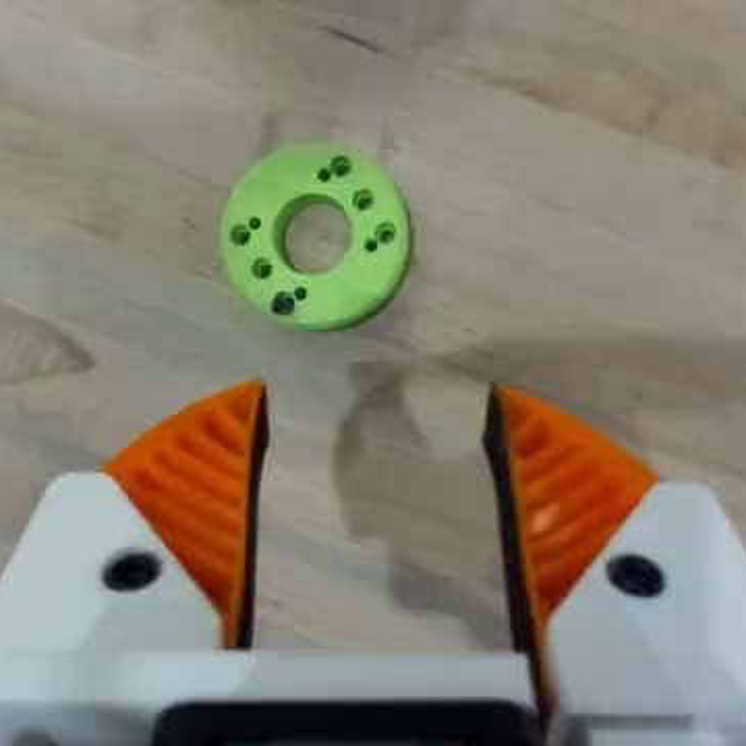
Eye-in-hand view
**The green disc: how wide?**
About 8.9 cm.

